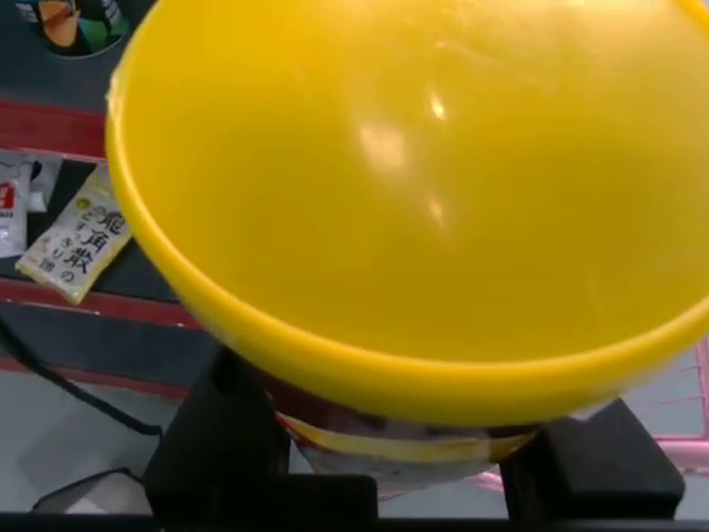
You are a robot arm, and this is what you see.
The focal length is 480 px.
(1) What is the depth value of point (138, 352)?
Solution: 1.083 m from the camera.
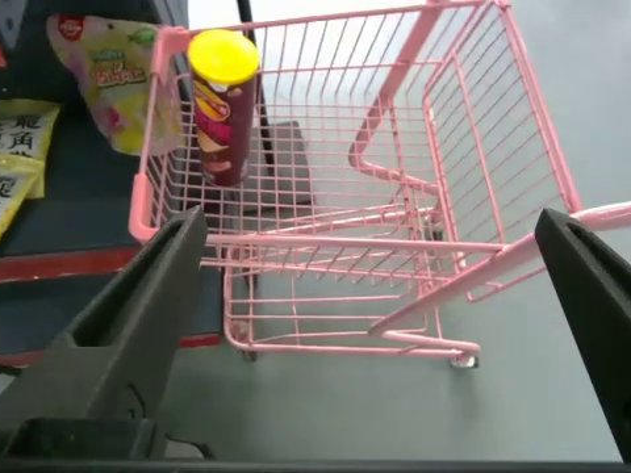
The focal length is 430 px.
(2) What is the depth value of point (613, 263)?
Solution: 0.093 m from the camera.
